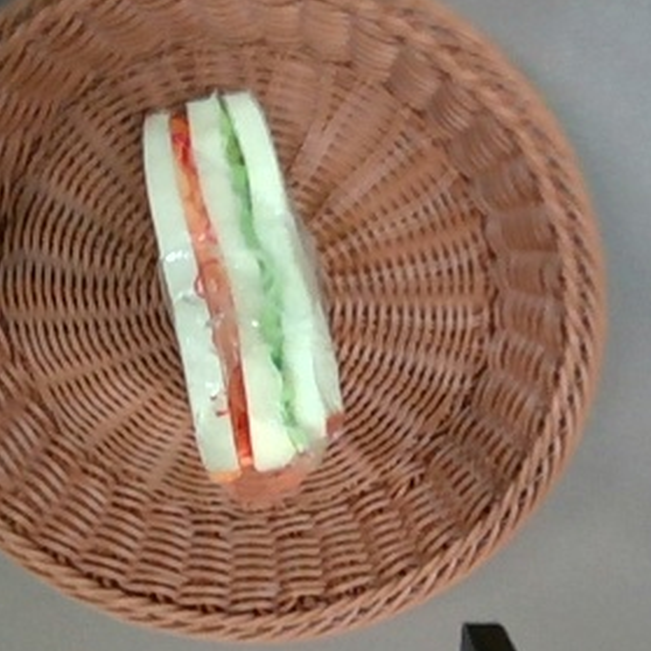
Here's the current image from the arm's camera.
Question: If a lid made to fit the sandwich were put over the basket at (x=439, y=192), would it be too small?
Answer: yes

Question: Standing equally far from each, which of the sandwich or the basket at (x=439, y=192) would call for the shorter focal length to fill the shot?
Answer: the basket

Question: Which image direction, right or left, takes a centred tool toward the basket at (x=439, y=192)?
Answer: right

